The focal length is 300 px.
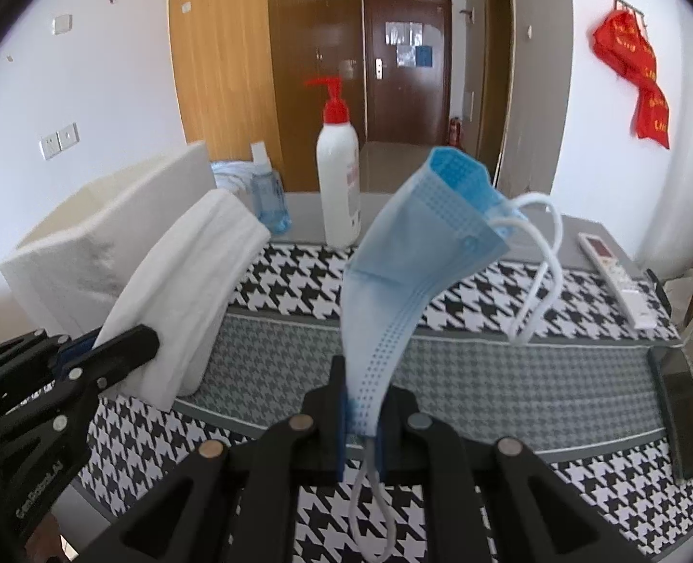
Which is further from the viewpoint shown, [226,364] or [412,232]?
[226,364]

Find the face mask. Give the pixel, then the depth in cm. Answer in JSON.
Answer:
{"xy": [406, 274], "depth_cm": 9.9}

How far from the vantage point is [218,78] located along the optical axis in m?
1.089

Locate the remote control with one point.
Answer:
(616, 279)

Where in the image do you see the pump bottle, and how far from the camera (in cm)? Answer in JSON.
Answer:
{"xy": [339, 187], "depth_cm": 30.6}

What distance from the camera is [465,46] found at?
2.387 m

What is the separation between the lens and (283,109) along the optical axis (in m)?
1.238

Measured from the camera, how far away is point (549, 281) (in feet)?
0.951

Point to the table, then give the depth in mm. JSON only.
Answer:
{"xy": [479, 385], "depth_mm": 205}

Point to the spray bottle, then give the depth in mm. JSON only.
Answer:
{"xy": [269, 197], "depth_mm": 365}

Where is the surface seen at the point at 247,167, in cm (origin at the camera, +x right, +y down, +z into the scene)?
(-48.2, -54.9, 130.1)

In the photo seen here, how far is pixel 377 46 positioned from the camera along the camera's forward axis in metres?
2.666

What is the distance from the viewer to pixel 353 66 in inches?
96.03

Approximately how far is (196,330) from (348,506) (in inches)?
5.49

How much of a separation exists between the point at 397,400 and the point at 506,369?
0.175 m

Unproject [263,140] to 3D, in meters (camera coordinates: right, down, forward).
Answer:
(-0.411, -0.692, 1.291)

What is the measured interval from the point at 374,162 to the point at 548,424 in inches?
118.11

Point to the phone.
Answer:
(681, 409)

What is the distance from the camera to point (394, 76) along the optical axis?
288.1 centimetres

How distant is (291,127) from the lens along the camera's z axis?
1.381 meters

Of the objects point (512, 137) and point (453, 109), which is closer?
point (512, 137)

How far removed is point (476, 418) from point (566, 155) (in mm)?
1266

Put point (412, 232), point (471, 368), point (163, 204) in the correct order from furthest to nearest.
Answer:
point (471, 368) → point (163, 204) → point (412, 232)
